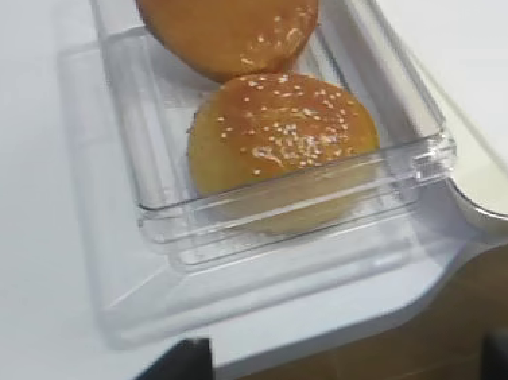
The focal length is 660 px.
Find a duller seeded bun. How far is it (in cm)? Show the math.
Location: (236, 19)
Opposite edges: (144, 21), (315, 21)
Apparent size = 315 − 144 = 171 px
Real size ≈ 9.0 cm
Distance = focal length × real size ÷ apparent size = 660 × 9.0 ÷ 171 = 34.7 cm
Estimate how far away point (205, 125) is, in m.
0.316
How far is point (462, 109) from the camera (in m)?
0.355
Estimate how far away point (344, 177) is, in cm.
27.3
